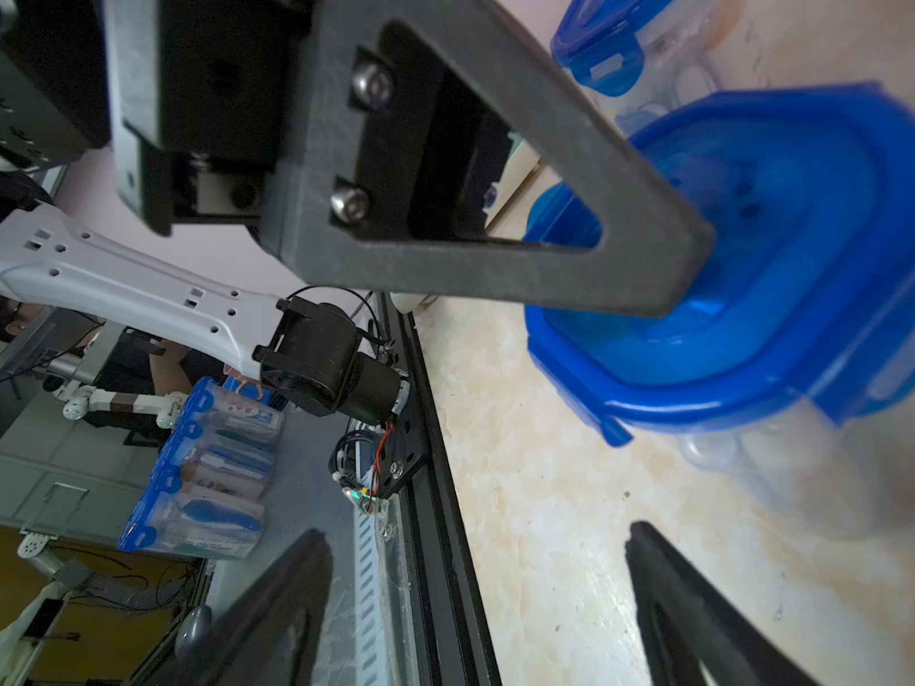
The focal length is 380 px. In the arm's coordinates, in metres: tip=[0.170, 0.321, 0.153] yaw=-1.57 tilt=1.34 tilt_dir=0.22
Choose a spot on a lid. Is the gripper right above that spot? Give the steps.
Lid: pixel (843, 258)
Where the gripper would land: (701, 639)
Offset right in the image ≈ 0.089 m
Offset up in the image ≈ 0.024 m
Image right, in the arm's axes = (cos(yaw), sin(yaw)) = (cos(-1.57), sin(-1.57)) = (0.001, -1.000)
Image up, in the arm's axes = (-sin(yaw), cos(yaw)) = (1.000, 0.001)
Move = offset right × image right + offset up × image up = 0.089 × (0.001, -1.000) + 0.024 × (1.000, 0.001) = (0.024, -0.089) m
New position = tip + move = (0.170, 0.321) + (0.024, -0.089) = (0.194, 0.232) m
Length of the move = √(0.024² + (-0.089)²) = 0.092 m
Lined up (within 0.02 m)? 0.092 ≥ 0.02, so no
